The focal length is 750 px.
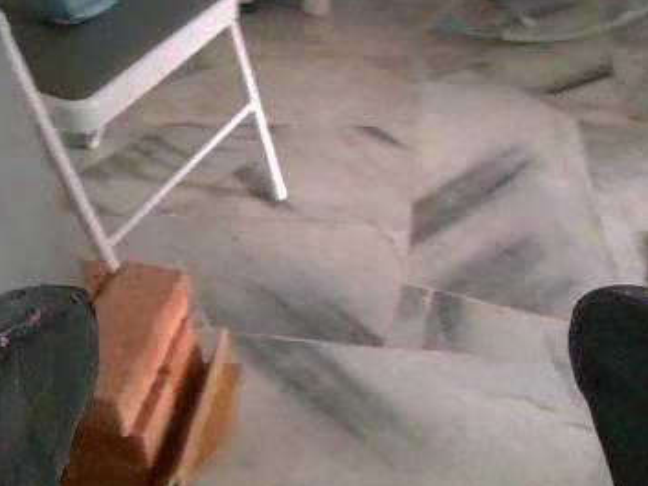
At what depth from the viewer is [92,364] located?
0.323 ft

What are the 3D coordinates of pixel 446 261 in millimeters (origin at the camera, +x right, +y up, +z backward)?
(194, -29, -1200)

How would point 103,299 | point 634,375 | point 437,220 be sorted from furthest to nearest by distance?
point 437,220 > point 103,299 > point 634,375

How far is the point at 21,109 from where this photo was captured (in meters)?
0.658

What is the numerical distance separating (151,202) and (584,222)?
2.383ft

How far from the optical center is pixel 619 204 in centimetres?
132.0

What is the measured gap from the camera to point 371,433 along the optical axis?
3.126 feet

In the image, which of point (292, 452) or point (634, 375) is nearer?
point (634, 375)

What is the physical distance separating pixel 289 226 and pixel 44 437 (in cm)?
117.7

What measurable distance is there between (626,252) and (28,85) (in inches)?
36.76

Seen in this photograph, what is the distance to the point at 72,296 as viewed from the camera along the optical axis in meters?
0.093

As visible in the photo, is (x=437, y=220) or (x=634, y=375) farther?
(x=437, y=220)

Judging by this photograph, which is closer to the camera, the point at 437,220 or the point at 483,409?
the point at 483,409

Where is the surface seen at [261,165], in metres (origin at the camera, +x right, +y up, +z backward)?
(-0.118, 0.144, -1.387)

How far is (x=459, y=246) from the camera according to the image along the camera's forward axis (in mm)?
1227

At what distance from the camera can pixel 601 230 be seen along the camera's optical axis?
1267 millimetres

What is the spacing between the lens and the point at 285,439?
942 mm

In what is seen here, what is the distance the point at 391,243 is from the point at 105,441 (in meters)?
0.597

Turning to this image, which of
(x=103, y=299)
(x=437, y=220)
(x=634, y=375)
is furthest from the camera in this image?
(x=437, y=220)

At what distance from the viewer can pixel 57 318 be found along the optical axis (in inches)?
3.31

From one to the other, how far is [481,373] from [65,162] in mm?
611

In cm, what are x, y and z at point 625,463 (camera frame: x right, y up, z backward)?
(3.6, -2.6, -8.9)

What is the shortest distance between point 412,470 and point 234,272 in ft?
1.403
